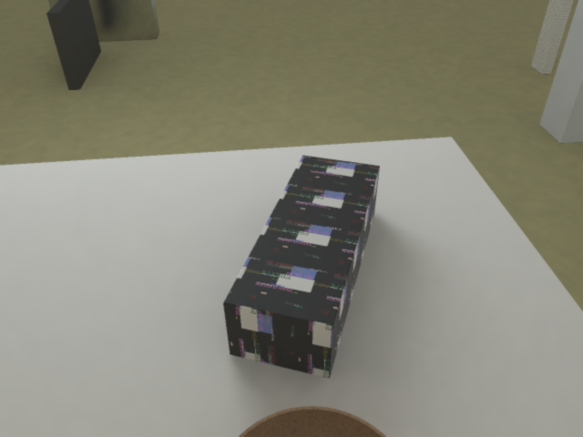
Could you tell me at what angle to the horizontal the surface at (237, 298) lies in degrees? 0
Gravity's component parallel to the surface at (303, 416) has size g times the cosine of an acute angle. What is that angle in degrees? 11
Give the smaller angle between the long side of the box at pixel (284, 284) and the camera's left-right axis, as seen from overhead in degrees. 74
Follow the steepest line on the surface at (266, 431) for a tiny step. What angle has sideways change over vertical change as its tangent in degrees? 16
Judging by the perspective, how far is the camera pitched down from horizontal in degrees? 37
